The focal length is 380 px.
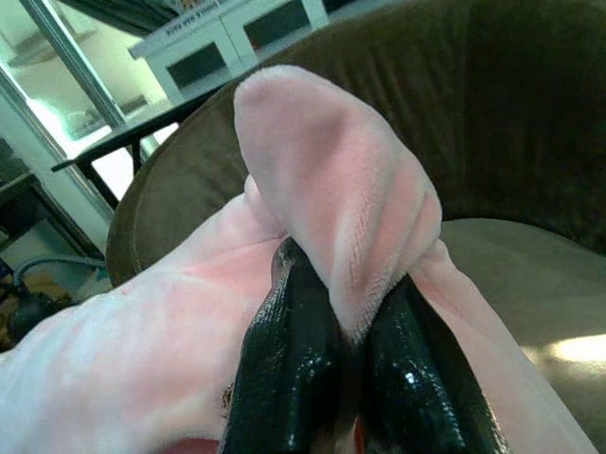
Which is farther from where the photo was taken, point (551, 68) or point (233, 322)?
point (551, 68)

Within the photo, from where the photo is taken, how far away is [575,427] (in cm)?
9.6

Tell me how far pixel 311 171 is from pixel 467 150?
575 mm

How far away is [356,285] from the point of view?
2.51 inches

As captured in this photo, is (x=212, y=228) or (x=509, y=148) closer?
(x=212, y=228)

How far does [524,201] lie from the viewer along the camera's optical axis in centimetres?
54.4

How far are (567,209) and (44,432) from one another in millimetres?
560

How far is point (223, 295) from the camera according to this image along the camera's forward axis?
113mm

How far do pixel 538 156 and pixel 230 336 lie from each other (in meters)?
0.520

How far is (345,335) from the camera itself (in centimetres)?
6.4

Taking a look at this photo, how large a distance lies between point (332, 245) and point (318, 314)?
0.040 ft

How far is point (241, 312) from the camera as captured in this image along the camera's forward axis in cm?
10.8

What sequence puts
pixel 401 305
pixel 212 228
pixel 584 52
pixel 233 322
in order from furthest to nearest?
pixel 584 52
pixel 212 228
pixel 233 322
pixel 401 305

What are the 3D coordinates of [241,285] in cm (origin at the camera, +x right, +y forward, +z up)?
(-1.8, 11.5, -1.8)

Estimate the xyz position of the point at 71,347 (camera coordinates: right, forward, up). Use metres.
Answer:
(-0.076, 0.126, -0.041)

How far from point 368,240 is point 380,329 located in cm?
1.4

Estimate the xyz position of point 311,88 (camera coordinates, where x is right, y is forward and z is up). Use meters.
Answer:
(0.002, 0.070, 0.024)

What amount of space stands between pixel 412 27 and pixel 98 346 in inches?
24.52

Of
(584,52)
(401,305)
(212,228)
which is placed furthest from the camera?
(584,52)

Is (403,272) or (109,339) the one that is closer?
(403,272)

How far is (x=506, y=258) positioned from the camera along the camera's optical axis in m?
0.530

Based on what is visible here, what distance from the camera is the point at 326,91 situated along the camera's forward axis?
7.1cm

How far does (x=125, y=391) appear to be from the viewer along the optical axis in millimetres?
104
